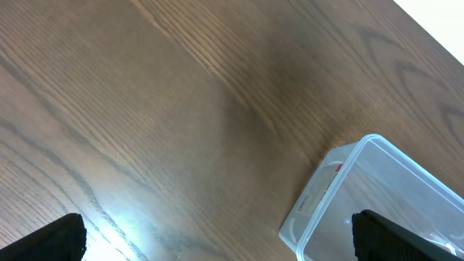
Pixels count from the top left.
Is the container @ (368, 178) rightward of where the gripper currently is?
Yes.
What is the depth value of the container?
42.2 cm.
